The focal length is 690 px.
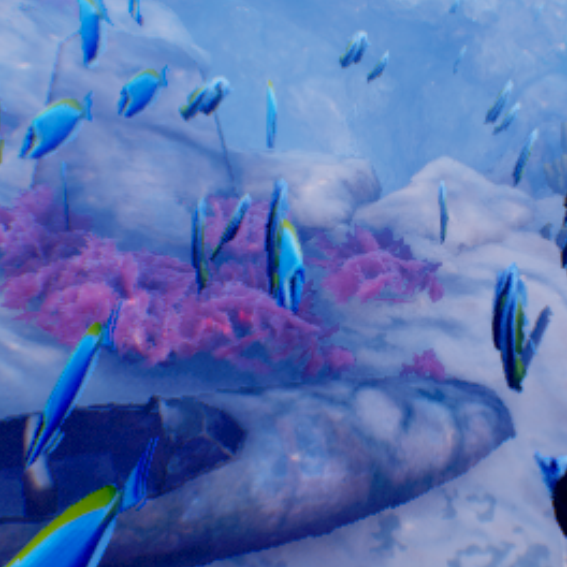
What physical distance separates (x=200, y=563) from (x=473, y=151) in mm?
12687

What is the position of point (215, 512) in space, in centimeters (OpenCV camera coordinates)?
(-43, 164, 521)

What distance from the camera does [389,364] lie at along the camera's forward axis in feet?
23.8

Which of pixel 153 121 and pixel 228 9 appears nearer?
pixel 153 121

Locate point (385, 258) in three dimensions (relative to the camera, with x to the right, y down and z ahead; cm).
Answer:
(127, -30, 811)

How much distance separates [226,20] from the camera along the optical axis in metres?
18.5

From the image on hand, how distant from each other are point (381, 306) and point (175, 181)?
2918mm

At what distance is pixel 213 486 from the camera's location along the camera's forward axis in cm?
520

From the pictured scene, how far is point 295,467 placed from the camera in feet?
18.0

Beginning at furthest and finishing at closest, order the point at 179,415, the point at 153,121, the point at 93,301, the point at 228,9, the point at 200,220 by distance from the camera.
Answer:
the point at 228,9
the point at 153,121
the point at 93,301
the point at 179,415
the point at 200,220

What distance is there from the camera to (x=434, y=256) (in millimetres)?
8594

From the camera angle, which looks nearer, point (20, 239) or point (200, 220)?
point (200, 220)

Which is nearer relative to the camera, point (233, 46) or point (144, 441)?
point (144, 441)

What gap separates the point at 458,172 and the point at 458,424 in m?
4.22

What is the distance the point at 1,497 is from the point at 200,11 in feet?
50.1

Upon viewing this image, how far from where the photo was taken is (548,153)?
39.3 ft

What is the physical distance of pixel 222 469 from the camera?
524cm

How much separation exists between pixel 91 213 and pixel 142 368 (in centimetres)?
211

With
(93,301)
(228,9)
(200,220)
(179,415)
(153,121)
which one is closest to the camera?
(200,220)

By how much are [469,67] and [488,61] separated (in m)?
0.82

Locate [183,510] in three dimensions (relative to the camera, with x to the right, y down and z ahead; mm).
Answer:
(-641, 1577, 5104)

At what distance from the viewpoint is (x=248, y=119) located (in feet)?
61.0

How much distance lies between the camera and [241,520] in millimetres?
5340
